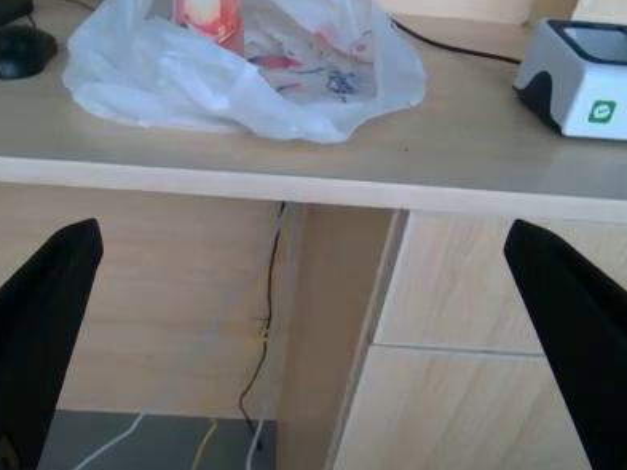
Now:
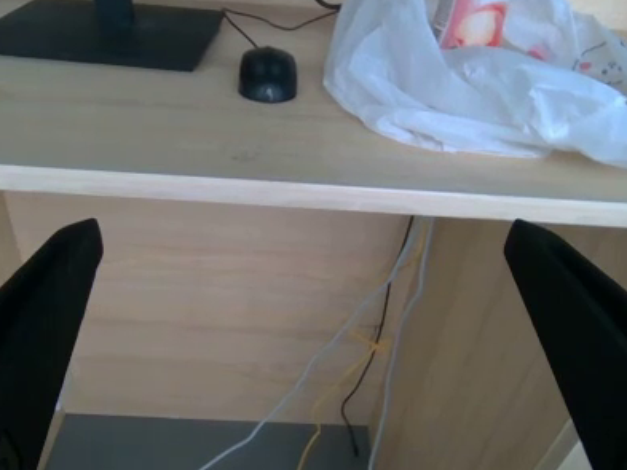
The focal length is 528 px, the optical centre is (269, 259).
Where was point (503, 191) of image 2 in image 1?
[158, 163]
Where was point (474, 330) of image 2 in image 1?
[309, 320]
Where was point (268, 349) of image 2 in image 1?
[162, 341]
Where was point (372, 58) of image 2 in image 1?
[96, 34]
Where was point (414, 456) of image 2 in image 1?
[286, 449]
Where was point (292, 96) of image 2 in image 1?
[34, 73]
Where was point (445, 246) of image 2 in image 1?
[303, 236]
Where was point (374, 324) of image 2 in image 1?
[262, 317]
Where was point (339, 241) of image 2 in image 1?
[213, 232]
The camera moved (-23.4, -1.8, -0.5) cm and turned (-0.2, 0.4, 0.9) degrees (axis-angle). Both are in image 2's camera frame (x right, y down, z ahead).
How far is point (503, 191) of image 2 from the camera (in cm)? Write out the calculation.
Match in image 1: (158, 163)
Lens distortion: small
Without the rotation = (158, 163) rotated by (0.2, -0.4, -0.9) degrees = (153, 163)
Disparity in x = 153 − 503 = -350 px
Pixels from centre = 153 − 269 = -116 px
Depth = (focal length × move right − pixels from centre × move ahead) ÷ disparity = (528 × (-23.4) − (-116) × (-0.5)) ÷ (-350) = (-12355.2 − 58) ÷ (-350) = -12413.2 ÷ (-350) = 35.5 cm
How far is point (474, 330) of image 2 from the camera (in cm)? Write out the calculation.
Match in image 1: (309, 320)
Lens distortion: small
Without the rotation = (309, 320) rotated by (0.2, -0.4, -0.9) degrees = (306, 317)
Disparity in x = 306 − 474 = -168 px
Pixels from centre = 306 − 269 = 37 px
Depth = (focal length × move right − pixels from centre × move ahead) ÷ disparity = (528 × (-23.4) − 37 × (-0.5)) ÷ (-168) = (-12355.2 − (-18.5)) ÷ (-168) = -12336.7 ÷ (-168) = 73.4 cm
